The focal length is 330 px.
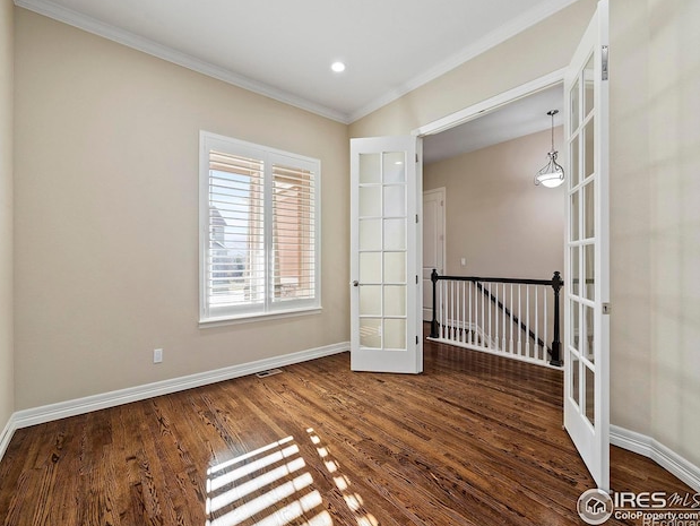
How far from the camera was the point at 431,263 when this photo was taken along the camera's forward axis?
6.34m

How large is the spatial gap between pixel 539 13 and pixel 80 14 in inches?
133

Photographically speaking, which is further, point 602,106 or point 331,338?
point 331,338

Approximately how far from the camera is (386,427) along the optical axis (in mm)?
2292

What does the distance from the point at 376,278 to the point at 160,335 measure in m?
2.06

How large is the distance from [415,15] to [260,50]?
4.43ft

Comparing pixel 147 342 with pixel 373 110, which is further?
pixel 373 110

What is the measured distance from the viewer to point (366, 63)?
313cm

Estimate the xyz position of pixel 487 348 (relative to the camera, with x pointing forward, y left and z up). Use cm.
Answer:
(408, -170, -106)

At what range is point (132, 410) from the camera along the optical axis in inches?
102

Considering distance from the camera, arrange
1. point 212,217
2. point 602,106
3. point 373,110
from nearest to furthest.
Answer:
point 602,106 < point 212,217 < point 373,110

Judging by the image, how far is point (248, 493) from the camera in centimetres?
165

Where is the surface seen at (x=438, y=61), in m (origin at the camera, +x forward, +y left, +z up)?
(3.09, -0.82, 1.88)

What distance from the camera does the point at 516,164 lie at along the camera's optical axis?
505 cm

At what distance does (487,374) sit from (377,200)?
6.86 feet

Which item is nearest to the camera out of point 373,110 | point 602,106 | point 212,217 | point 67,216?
point 602,106

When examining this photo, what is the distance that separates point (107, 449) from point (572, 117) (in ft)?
11.6

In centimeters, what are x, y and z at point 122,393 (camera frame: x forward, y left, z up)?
(269, 181, -104)

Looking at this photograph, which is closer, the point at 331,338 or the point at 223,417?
the point at 223,417

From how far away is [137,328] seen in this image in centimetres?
276

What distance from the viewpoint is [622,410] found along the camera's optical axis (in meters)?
2.05

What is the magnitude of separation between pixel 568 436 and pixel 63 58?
437 centimetres

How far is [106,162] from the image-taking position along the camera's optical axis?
2617 mm
